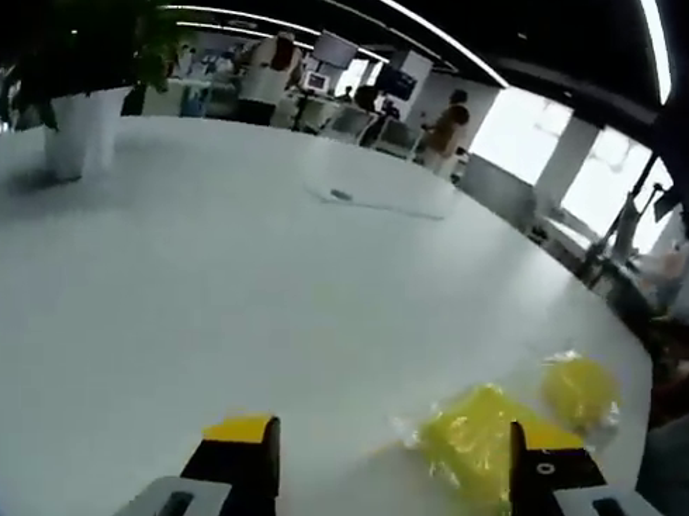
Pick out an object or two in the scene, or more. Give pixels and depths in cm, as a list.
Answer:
- rounder block (577, 392): 19.5 cm
- squarish block (478, 444): 13.2 cm

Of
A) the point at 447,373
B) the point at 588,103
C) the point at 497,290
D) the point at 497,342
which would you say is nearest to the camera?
the point at 447,373

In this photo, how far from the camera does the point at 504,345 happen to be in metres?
0.283

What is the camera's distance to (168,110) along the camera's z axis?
217.7cm

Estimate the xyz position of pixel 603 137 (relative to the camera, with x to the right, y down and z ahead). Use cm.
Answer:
(376.0, -198.8, 294.3)

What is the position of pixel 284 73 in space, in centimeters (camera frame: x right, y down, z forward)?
(-57.2, -156.2, 216.2)

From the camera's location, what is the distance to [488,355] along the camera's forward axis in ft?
0.853

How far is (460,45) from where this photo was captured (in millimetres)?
3498

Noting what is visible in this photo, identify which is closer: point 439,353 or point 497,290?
point 439,353

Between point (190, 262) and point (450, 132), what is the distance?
11.336ft

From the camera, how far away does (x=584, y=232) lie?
10.414 feet

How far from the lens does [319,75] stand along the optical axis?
114.10 inches

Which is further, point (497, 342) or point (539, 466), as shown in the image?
point (497, 342)

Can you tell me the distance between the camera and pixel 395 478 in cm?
13.6

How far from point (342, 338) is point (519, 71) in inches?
195.58

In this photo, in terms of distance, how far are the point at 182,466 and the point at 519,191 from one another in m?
1.723

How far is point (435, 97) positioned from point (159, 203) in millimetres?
6746

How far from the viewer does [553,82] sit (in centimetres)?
300.9
